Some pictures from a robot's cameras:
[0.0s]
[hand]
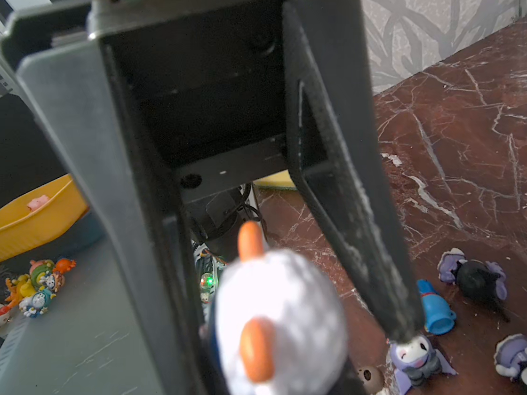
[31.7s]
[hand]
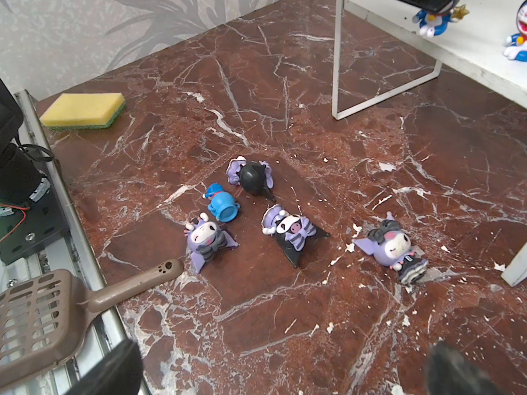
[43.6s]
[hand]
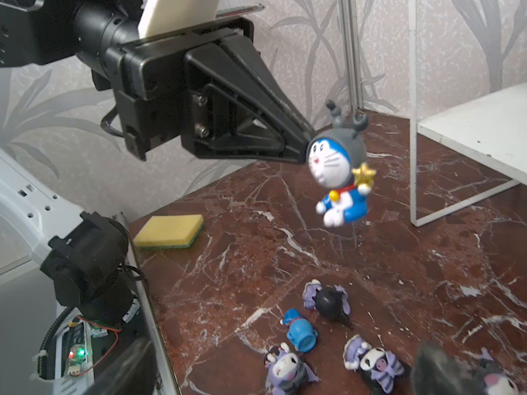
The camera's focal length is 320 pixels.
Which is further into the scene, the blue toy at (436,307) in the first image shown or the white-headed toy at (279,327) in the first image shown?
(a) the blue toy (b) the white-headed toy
a
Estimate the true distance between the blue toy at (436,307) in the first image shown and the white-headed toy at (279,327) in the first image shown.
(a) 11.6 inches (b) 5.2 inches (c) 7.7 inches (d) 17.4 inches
a
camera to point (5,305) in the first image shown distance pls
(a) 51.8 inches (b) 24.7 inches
b
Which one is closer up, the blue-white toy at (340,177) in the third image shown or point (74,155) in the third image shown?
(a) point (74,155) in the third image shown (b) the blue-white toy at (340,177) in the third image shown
b
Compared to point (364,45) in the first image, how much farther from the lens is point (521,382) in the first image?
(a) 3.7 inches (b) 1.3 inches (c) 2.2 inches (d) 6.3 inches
d
